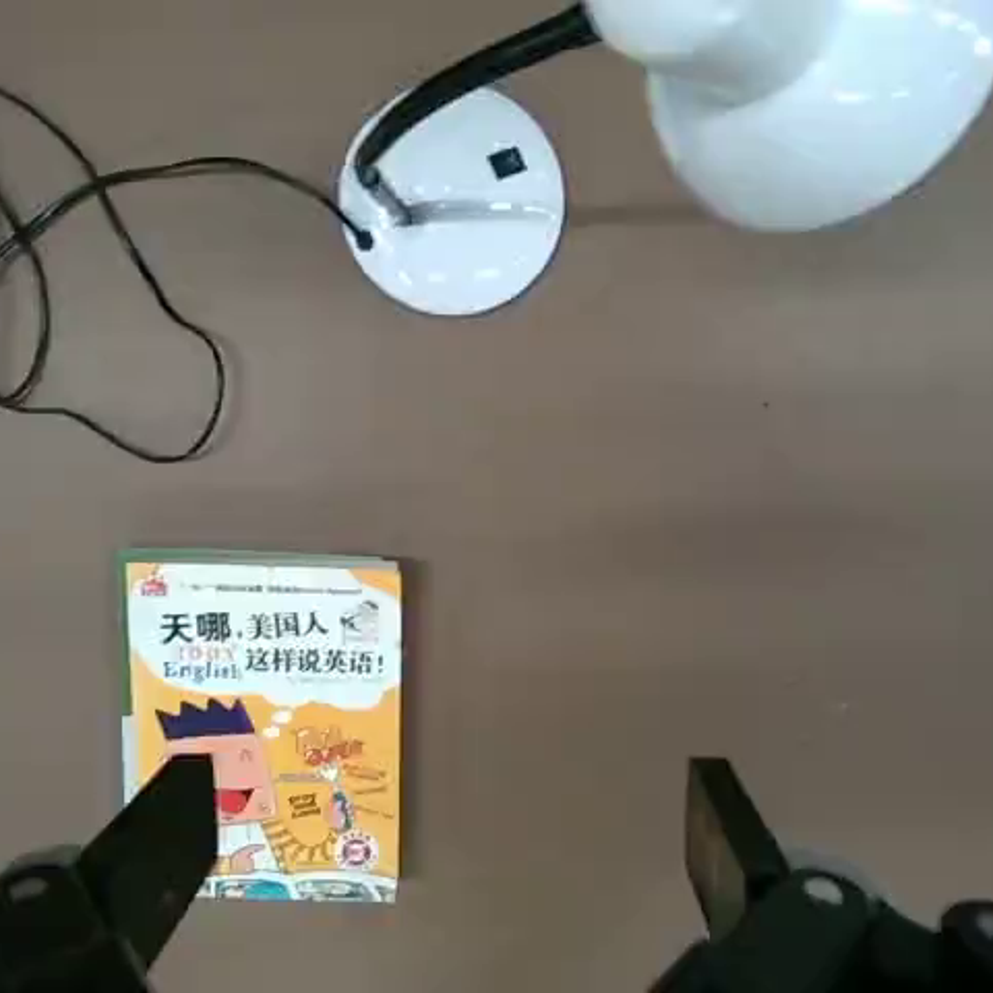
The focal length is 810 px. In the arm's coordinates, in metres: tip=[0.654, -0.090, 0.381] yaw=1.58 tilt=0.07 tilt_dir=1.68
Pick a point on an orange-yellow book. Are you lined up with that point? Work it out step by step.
Orange-yellow book: at (261, 656)
Where the gripper would land: (456, 514)
Offset right in the picture ≈ -0.128 m
Offset up in the picture ≈ -0.089 m
Picture right, in the arm's axes = (cos(yaw), sin(yaw)) = (cos(1.58), sin(1.58)) = (-0.009, 1.000)
Picture up, in the arm's axes = (-sin(yaw), cos(yaw)) = (-1.000, -0.009)
Move = offset right × picture right + offset up × picture up = -0.128 × (-0.009, 1.000) + (-0.089) × (-1.000, -0.009) = (0.090, -0.127) m
Target = tip + move = (0.654, -0.090) + (0.090, -0.127) = (0.744, -0.217) m
Distance to move = √(0.090² + (-0.127)²) = 0.156 m
Lined up (within 0.02 m)? 0.156 ≥ 0.02, so no
